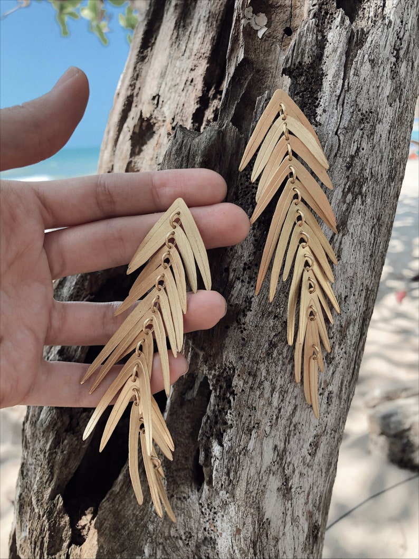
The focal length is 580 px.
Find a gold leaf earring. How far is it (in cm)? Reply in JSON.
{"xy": [296, 228], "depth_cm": 21.9}
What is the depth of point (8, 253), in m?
0.214
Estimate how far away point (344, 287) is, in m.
0.231
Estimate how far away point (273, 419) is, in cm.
22.4
